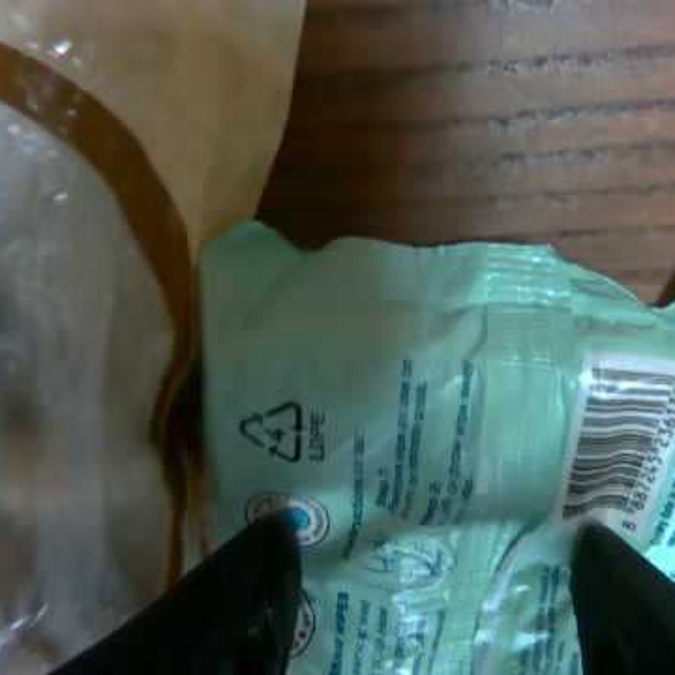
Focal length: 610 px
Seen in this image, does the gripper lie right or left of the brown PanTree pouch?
right
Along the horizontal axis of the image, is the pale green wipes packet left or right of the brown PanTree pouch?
right
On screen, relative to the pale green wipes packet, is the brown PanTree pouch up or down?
up
